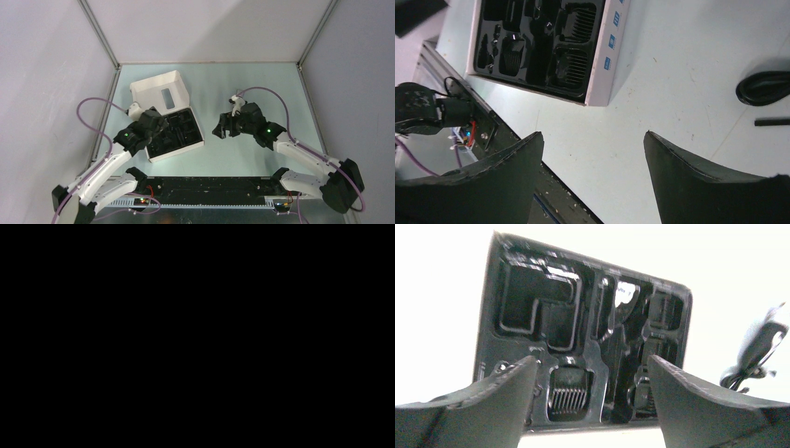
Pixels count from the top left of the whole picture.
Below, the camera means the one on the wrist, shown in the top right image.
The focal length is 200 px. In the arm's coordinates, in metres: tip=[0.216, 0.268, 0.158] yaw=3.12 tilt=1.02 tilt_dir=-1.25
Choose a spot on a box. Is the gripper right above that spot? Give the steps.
Box: at (610, 47)
Where the gripper would land: (644, 129)
Error right in the picture ≈ -0.033 m
Error up in the picture ≈ 0.108 m
Picture right, in the arm's axes = (cos(yaw), sin(yaw)) = (cos(3.12), sin(3.12)) = (-1.000, 0.022)
Picture up, in the arm's axes = (-sin(yaw), cos(yaw)) = (-0.022, -1.000)
Move = error right × picture right + error up × picture up = -0.033 × (-1.000, 0.022) + 0.108 × (-0.022, -1.000) = (0.031, -0.109) m
Goal = tip + move = (0.216, 0.268) + (0.031, -0.109) = (0.247, 0.159) m
Length of the move = √(0.031² + (-0.109)²) = 0.113 m
Lined up (within 0.02 m)? 0.113 ≥ 0.02, so no
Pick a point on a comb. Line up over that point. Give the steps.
Comb: at (574, 65)
Where the gripper would land: (644, 129)
Error right in the picture ≈ -0.081 m
Error up in the picture ≈ 0.087 m
Picture right, in the arm's axes = (cos(yaw), sin(yaw)) = (cos(3.12), sin(3.12)) = (-1.000, 0.022)
Picture up, in the arm's axes = (-sin(yaw), cos(yaw)) = (-0.022, -1.000)
Move = error right × picture right + error up × picture up = -0.081 × (-1.000, 0.022) + 0.087 × (-0.022, -1.000) = (0.079, -0.089) m
Goal = tip + move = (0.216, 0.268) + (0.079, -0.089) = (0.295, 0.179) m
Length of the move = √(0.079² + (-0.089)²) = 0.119 m
Lined up to begin with (within 0.02 m)? 0.119 ≥ 0.02, so no
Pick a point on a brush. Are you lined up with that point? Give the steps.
Brush: at (772, 122)
Where the gripper would land: (644, 129)
Error right in the picture ≈ 0.136 m
Error up in the picture ≈ 0.010 m
Picture right, in the arm's axes = (cos(yaw), sin(yaw)) = (cos(3.12), sin(3.12)) = (-1.000, 0.022)
Picture up, in the arm's axes = (-sin(yaw), cos(yaw)) = (-0.022, -1.000)
Move = error right × picture right + error up × picture up = 0.136 × (-1.000, 0.022) + 0.010 × (-0.022, -1.000) = (-0.136, -0.007) m
Goal = tip + move = (0.216, 0.268) + (-0.136, -0.007) = (0.080, 0.261) m
Length of the move = √((-0.136)² + (-0.007)²) = 0.136 m
Lined up (within 0.02 m)? 0.136 ≥ 0.02, so no
